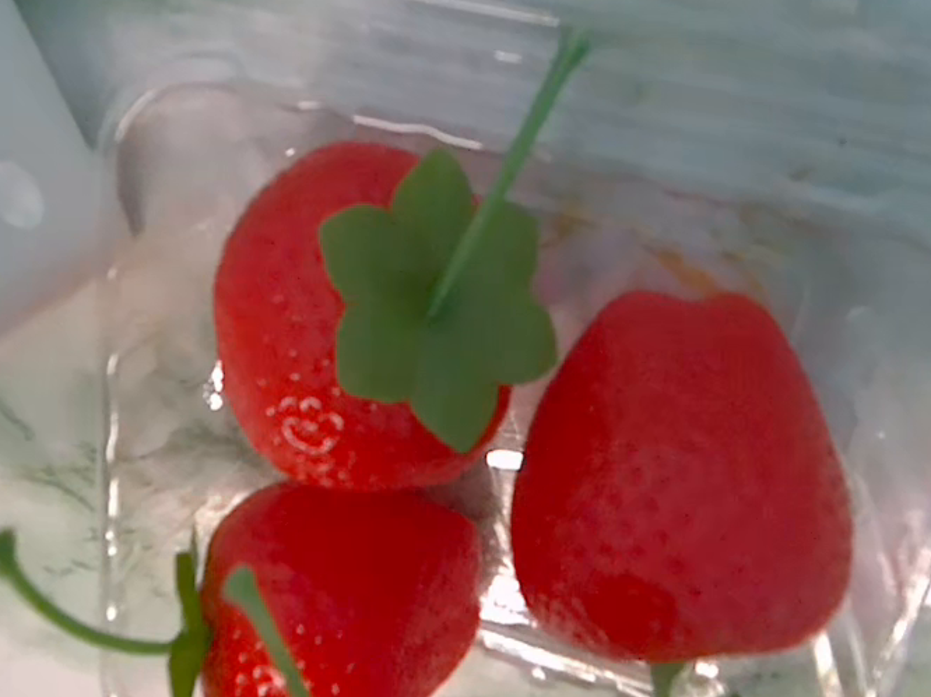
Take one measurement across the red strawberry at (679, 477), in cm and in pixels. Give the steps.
Physical size ~ 3.5 cm
Edge pixels: (517, 477), (843, 477)
Size in pixels = 843 - 517 = 326 px
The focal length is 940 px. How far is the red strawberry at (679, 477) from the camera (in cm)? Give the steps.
Depth = focal length * physical size / size in pixels = 940 * 3.5 / 326 = 10.1 cm
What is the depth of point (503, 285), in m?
0.107
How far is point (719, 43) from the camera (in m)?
0.114
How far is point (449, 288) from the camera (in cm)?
10.4
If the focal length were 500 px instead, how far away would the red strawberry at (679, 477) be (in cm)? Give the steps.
Depth = focal length * physical size / size in pixels = 500 * 3.5 / 326 = 5.4 cm
